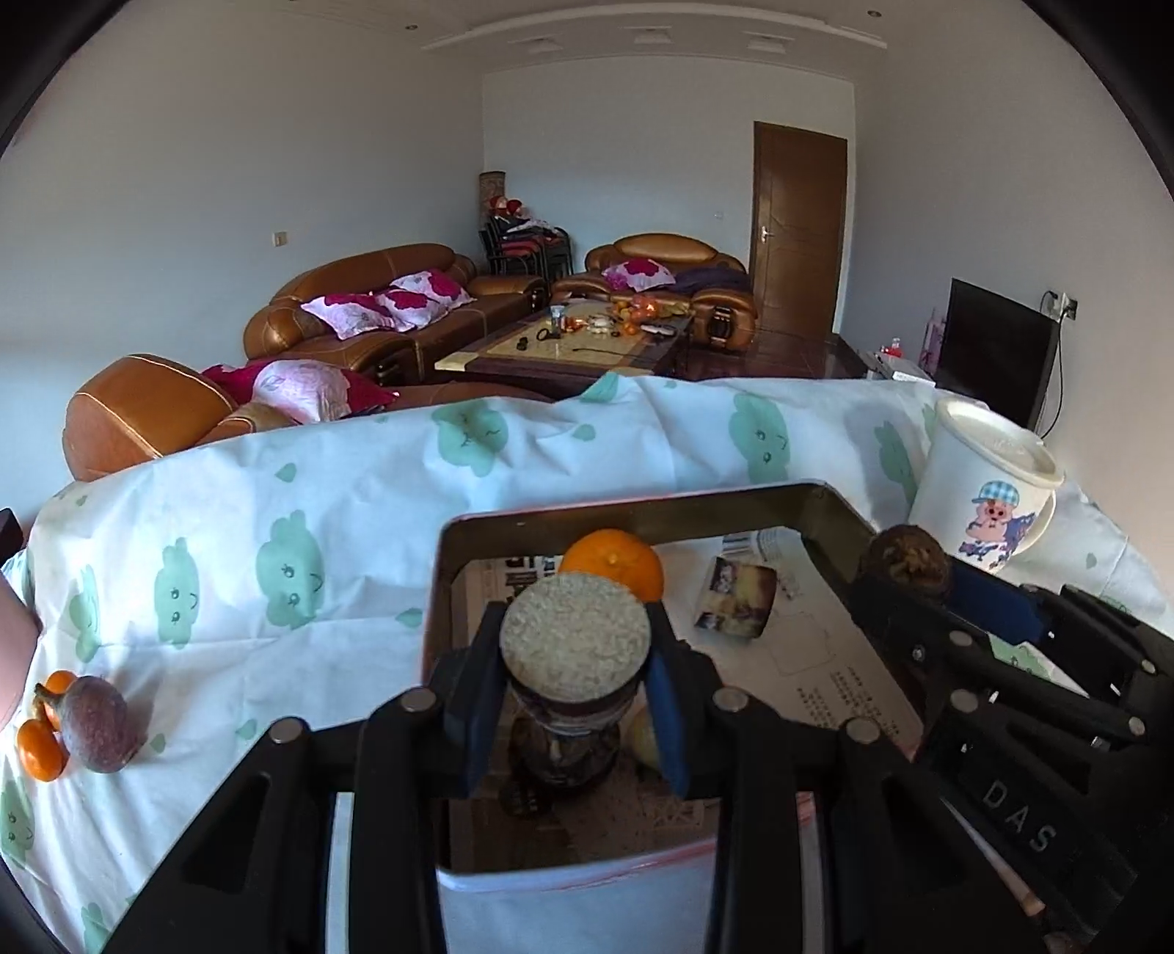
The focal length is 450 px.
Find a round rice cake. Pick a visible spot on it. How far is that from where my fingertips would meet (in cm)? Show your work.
Where the fingertips would meet: pixel (572, 619), depth ≈ 13.1 cm
Round rice cake: pixel (577, 634), depth ≈ 9.8 cm
Ahead = object depth - fingertip depth = 9.8 - 13.1 = -3.3 cm
Right of the fingertips ≈ 0.1 cm
Down from the fingertips ≈ -0.5 cm
Total distance = √(ahead² + right² + down²) = √((-3.3)² + 0.1² + (-0.5)²) = 3.3 cm
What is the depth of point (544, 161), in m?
3.43
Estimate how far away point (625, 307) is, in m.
1.98
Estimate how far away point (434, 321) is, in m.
2.38
